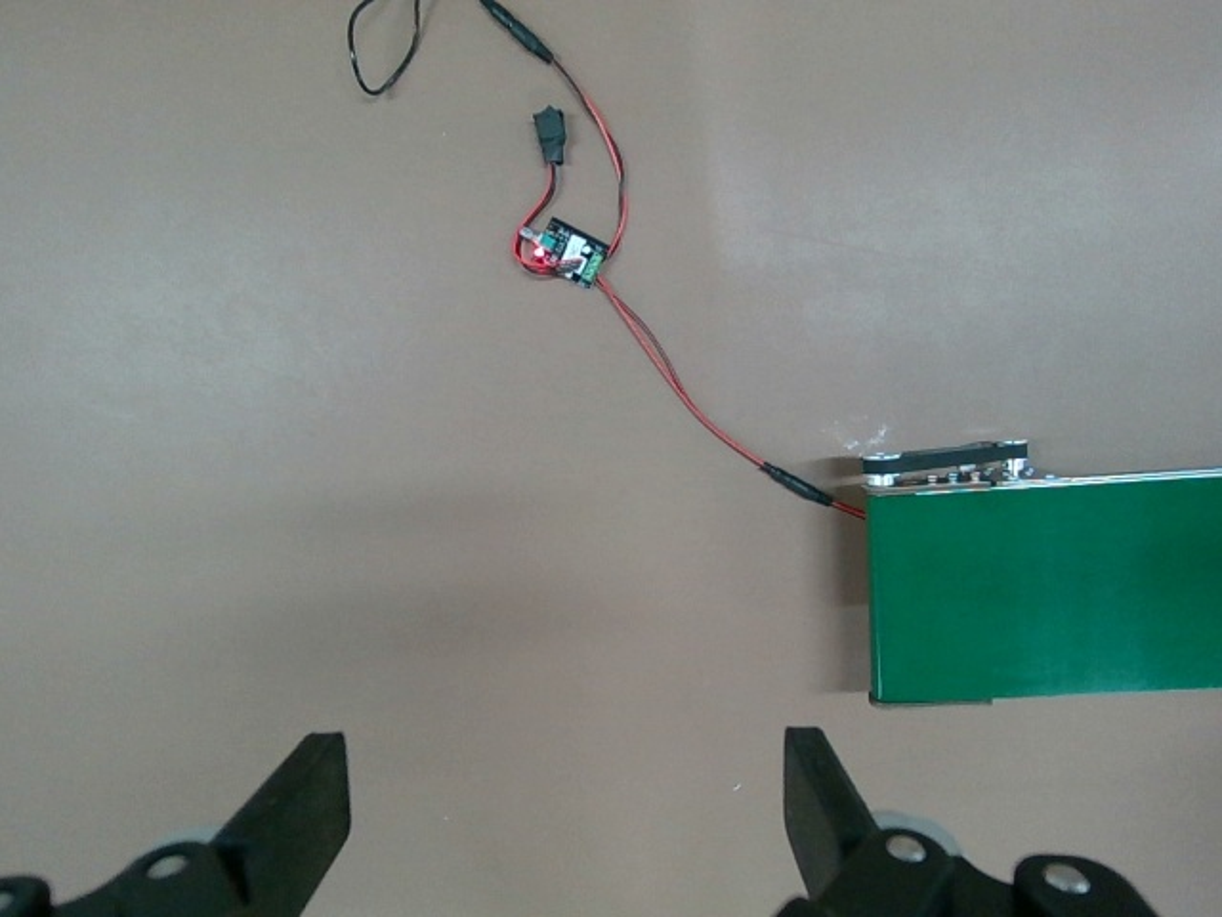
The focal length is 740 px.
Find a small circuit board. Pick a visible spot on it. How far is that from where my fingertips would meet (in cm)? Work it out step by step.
Where the fingertips would meet: pixel (570, 746), depth ≈ 16.4 cm
Small circuit board: pixel (566, 249), depth ≈ 54.9 cm
Ahead = object depth - fingertip depth = 54.9 - 16.4 = 38.5 cm
Right of the fingertips ≈ -2.7 cm
Down from the fingertips ≈ -22.3 cm
Total distance = √(ahead² + right² + down²) = √(38.5² + (-2.7)² + (-22.3)²) = 44.6 cm
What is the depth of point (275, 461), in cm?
59.7
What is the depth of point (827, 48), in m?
0.526
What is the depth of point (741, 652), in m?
0.593
